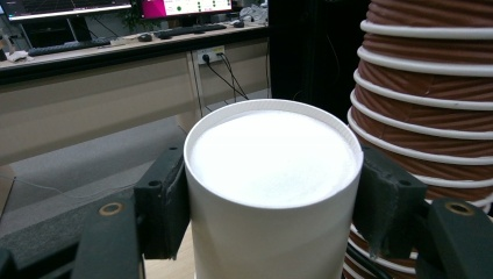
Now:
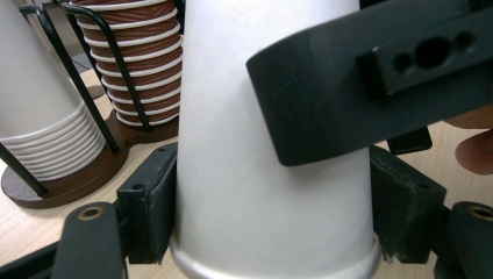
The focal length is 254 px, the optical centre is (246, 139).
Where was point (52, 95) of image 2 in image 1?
out of view
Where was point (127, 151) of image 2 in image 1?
out of view
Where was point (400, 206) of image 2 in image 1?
on the gripper
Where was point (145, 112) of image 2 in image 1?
out of view
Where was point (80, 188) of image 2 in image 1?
out of view
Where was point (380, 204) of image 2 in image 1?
on the gripper
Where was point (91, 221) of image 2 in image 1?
on the gripper
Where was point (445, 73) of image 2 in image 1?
on the gripper
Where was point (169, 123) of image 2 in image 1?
out of view
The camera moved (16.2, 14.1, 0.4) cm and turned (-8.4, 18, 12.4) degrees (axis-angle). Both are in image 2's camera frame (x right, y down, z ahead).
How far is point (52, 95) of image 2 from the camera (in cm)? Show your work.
Same point in image 1: out of view, so can't triangulate
Estimated depth ≈ 19.1 cm
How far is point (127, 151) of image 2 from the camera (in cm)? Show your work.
Same point in image 1: out of view, so can't triangulate
Estimated depth ≈ 25.1 cm
